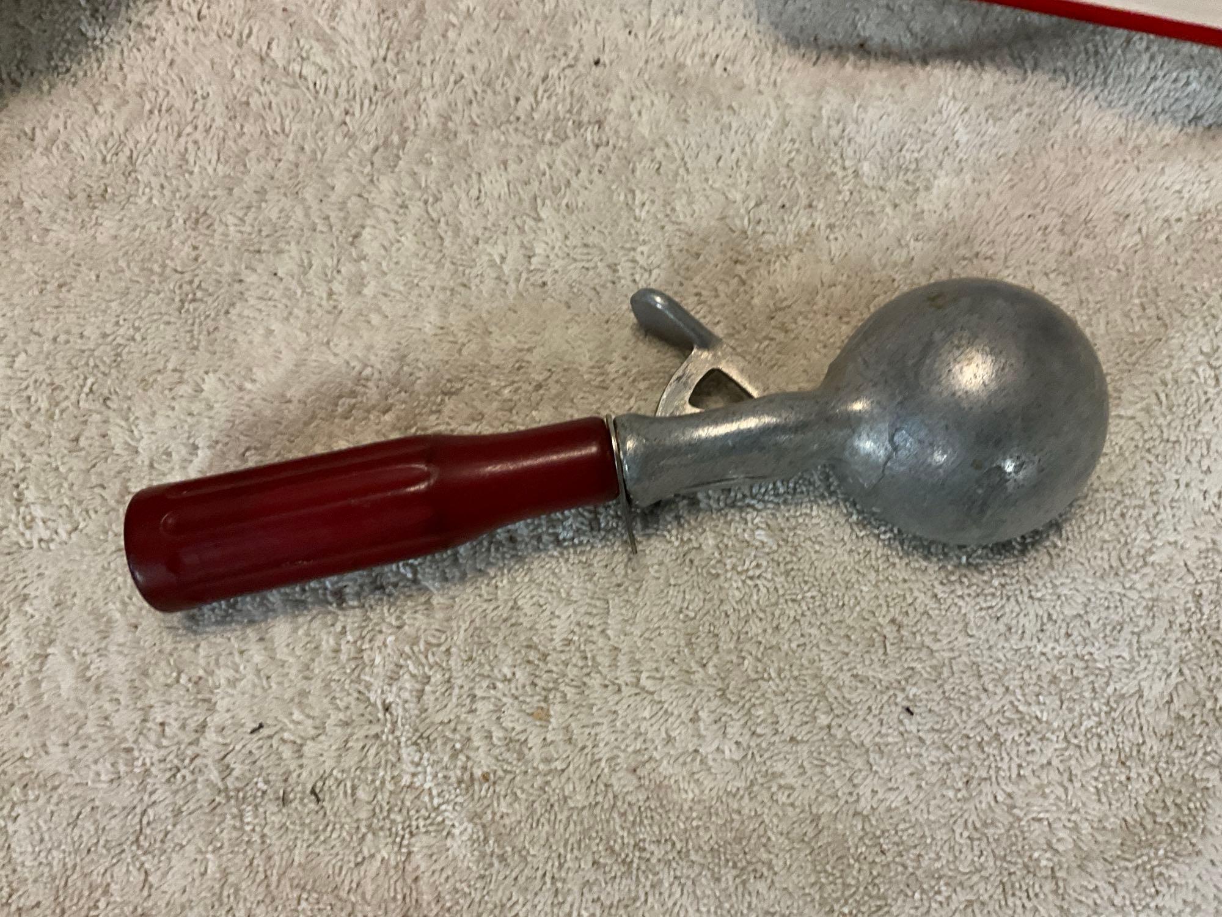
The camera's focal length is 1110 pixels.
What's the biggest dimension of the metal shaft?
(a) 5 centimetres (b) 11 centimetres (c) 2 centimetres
a
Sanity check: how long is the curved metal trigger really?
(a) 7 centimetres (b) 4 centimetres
b
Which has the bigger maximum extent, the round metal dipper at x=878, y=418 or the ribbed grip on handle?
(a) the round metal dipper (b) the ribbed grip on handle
a
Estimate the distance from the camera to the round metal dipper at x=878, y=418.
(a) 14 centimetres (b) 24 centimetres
b
